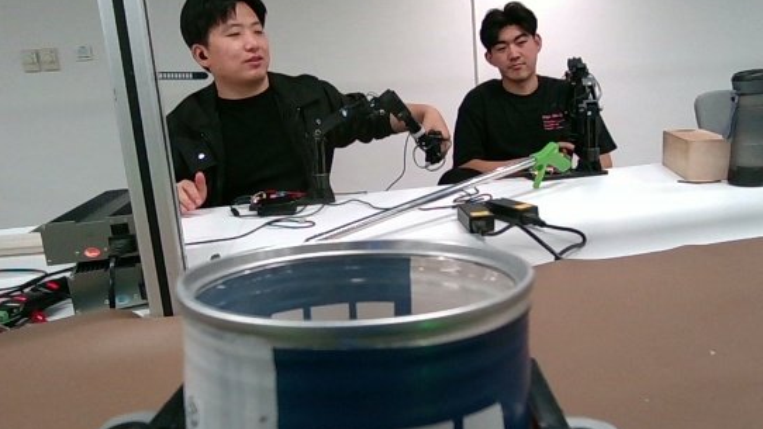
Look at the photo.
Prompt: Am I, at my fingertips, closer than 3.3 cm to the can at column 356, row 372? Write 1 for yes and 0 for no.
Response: 0

